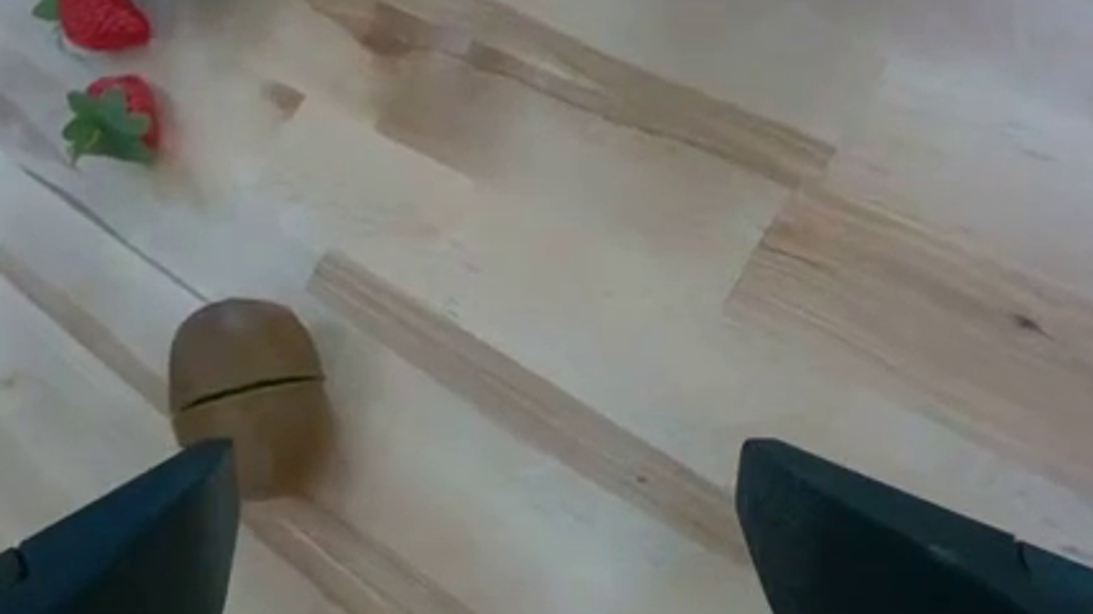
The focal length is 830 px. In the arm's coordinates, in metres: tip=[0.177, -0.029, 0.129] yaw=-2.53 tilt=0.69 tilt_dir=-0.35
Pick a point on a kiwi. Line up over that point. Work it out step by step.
Kiwi: pixel (247, 395)
Spot straight below the gripper: (683, 482)
Gap right in the image ≈ -0.120 m
Gap up in the image ≈ 0.026 m
Image right, in the arm's axes = (cos(yaw), sin(yaw)) = (cos(-2.53), sin(-2.53)) = (-0.819, -0.574)
Image up, in the arm's axes = (-sin(yaw), cos(yaw)) = (0.574, -0.819)
Move = gap right · image right + gap up · image up = -0.120 · (-0.819, -0.574) + 0.026 · (0.574, -0.819) = (0.113, 0.048) m
Target = tip + move = (0.177, -0.029) + (0.113, 0.048) = (0.290, 0.019) m
Distance to move = √(0.113² + 0.048²) = 0.123 m
Lined up before the move (within 0.02 m)? 0.123 ≥ 0.02, so no
